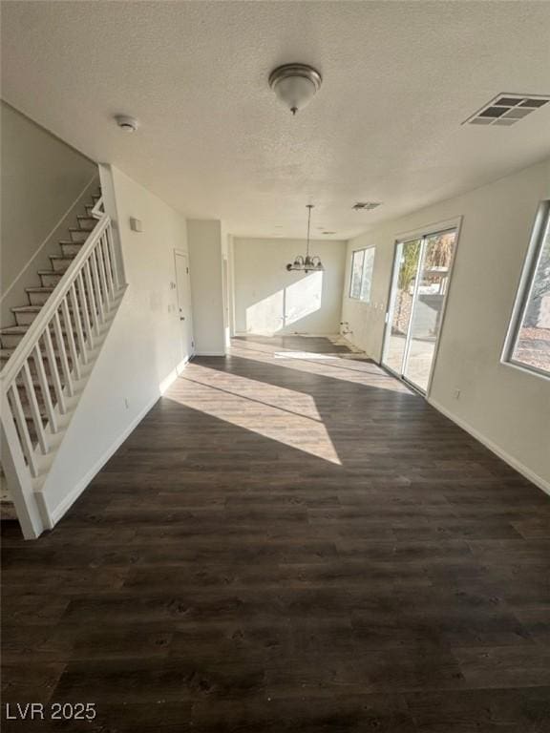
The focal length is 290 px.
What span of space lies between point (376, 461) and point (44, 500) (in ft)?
8.76

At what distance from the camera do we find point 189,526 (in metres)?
2.07

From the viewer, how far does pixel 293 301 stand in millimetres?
8867

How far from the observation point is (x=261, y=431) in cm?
333

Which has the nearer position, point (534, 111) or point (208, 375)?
point (534, 111)

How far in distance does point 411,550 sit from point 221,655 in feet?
4.19

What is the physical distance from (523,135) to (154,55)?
2433 mm

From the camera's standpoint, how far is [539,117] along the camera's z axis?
1.85 metres

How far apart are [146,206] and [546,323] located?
4.51 meters

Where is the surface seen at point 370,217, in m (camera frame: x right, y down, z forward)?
(1.70, -2.68, 5.25)

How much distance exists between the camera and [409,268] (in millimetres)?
5125

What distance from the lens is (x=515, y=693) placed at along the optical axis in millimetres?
1260

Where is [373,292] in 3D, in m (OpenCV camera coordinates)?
(2.19, -1.64, 6.50)

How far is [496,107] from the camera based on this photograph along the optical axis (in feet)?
5.71

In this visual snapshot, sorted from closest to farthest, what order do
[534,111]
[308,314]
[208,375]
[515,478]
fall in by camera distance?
1. [534,111]
2. [515,478]
3. [208,375]
4. [308,314]

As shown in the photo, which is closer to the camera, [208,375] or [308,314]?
[208,375]

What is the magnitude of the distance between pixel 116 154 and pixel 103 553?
3152mm

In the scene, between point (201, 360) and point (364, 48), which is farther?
point (201, 360)

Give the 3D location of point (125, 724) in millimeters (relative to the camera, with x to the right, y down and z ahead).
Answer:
(-584, 1400, 1146)

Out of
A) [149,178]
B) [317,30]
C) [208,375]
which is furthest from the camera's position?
[208,375]

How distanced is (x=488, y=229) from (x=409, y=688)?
3.88 m

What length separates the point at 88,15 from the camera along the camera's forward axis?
1.17 meters

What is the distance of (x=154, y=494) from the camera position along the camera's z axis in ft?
7.71
